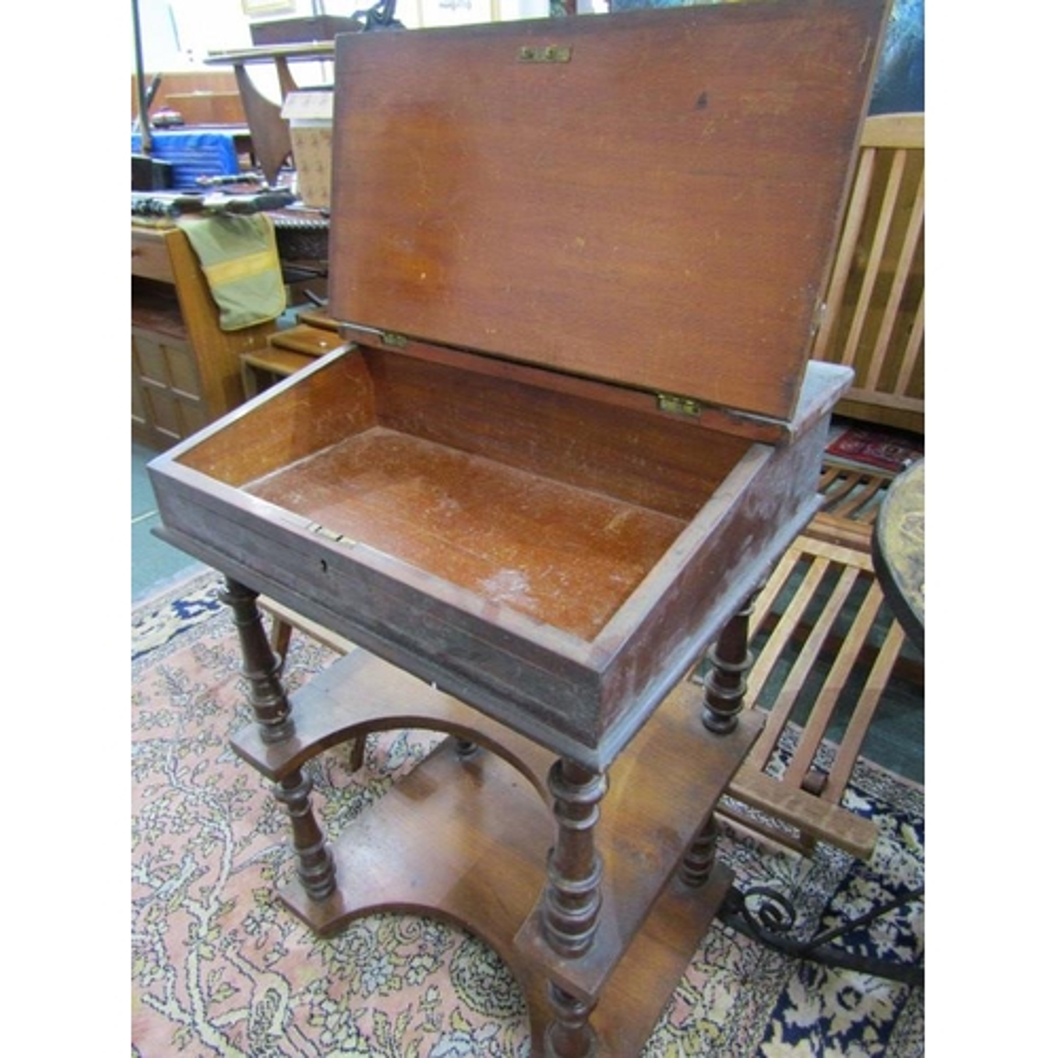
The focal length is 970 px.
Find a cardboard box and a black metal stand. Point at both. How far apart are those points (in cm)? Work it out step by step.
Cardboard box: pixel (312, 142), depth ≈ 233.0 cm
Black metal stand: pixel (781, 921), depth ≈ 149.5 cm
Difference in the image plane ≈ 178.8 cm
Depth difference = 233.0 − 149.5 = 83.5 cm
Total distance = √(difference in the image plane² + depth difference²) = √(178.8² + 83.5²) = 197.3 cm
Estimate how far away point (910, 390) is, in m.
1.967
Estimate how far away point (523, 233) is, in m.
1.170
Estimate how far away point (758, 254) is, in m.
1.047
